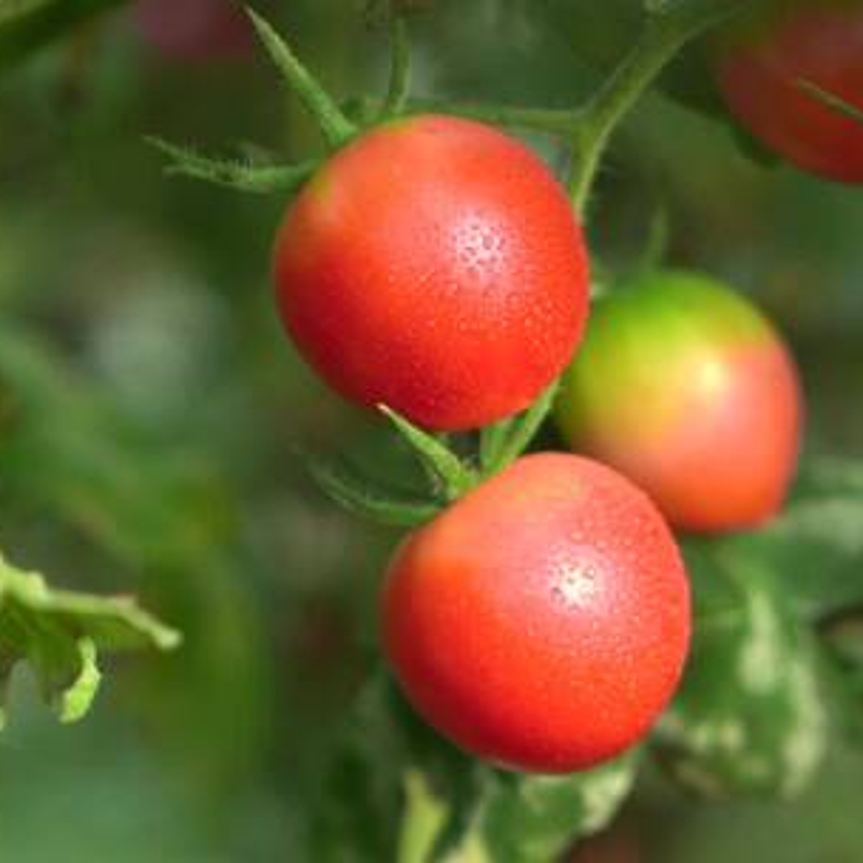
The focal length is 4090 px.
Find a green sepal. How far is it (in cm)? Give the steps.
Pixel: (234, 168)
Opposite edges: (146, 140), (305, 180)
Span in the image = √((305 - 146)² + (180 - 140)²) = 164 px
Actual span ≈ 1.6 cm
Distance = focal length · actual span / span in the image = 4090 · 1.6 / 164 = 39.9 cm
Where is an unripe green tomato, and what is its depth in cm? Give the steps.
Pixel: (688, 401)
Opposite edges: (614, 290), (770, 518)
Span in the image = √((770 - 614)² + (518 - 290)²) = 276 px
Actual span ≈ 3.1 cm
Distance = focal length · actual span / span in the image = 4090 · 3.1 / 276 = 45.9 cm
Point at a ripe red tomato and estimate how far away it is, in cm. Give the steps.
Pixel: (435, 273)
Opposite edges: (310, 180), (563, 367)
Span in the image = √((563 - 310)² + (367 - 180)²) = 315 px
Actual span ≈ 3.0 cm
Distance = focal length · actual span / span in the image = 4090 · 3.0 / 315 = 39.0 cm
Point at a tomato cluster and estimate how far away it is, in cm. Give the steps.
Pixel: (546, 532)
Opposite edges: (415, 117), (642, 730)
Span in the image = √((642 - 415)² + (730 - 117)²) = 654 px
Actual span ≈ 6.3 cm
Distance = focal length · actual span / span in the image = 4090 · 6.3 / 654 = 39.4 cm
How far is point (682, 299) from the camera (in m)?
0.464
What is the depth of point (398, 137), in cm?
39.0
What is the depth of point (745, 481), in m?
0.466
